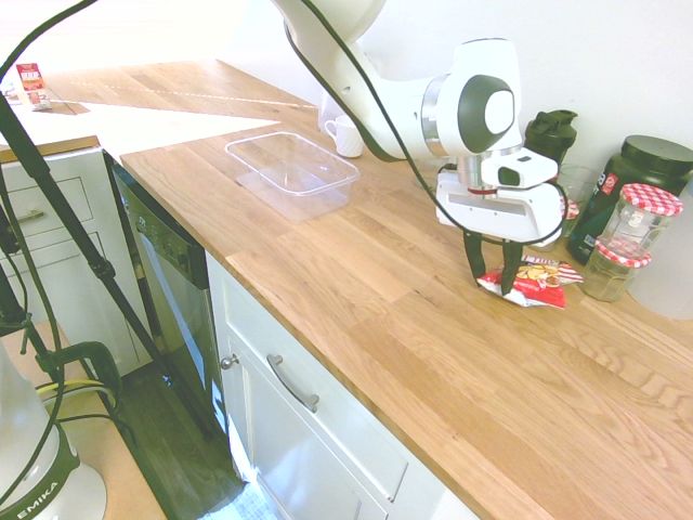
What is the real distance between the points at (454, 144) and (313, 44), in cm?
18.7
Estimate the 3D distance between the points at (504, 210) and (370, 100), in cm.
23.2
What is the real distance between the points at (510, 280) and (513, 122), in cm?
22.6
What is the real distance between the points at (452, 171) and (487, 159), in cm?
10.8
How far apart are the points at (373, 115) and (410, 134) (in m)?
0.054
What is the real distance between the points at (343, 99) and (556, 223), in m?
0.304
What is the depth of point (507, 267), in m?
0.604
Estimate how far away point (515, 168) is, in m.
0.517
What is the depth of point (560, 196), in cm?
52.8
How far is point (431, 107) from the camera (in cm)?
46.4
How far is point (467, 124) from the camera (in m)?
0.448
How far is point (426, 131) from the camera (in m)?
0.478
